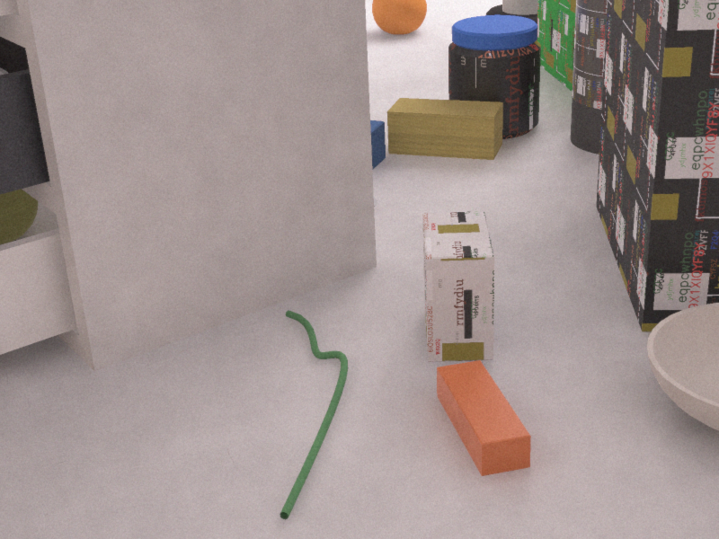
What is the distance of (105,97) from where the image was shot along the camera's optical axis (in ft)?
1.846

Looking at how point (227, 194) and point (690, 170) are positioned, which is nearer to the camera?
point (690, 170)

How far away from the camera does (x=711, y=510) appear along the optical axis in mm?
478

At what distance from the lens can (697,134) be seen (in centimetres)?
57.1

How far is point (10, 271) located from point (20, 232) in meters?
0.140

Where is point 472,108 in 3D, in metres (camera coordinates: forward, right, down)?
(0.909, 0.097, -0.139)

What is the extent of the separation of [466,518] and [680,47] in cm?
26.8

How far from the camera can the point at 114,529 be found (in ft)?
1.592

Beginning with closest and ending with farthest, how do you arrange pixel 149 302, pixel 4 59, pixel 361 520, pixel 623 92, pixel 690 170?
pixel 361 520 < pixel 690 170 < pixel 149 302 < pixel 623 92 < pixel 4 59

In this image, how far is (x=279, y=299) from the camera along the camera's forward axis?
2.232 ft

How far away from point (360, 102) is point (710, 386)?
0.272 metres

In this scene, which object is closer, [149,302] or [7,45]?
[149,302]

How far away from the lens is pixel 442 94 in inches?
42.59

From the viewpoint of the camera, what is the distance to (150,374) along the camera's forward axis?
0.609m

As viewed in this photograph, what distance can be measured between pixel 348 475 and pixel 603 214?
1.114 feet

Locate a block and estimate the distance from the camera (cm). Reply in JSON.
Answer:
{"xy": [445, 128], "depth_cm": 90.2}

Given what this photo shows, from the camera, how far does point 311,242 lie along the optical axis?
68.1cm

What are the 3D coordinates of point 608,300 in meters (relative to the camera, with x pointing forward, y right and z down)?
(0.664, 0.157, 0.020)
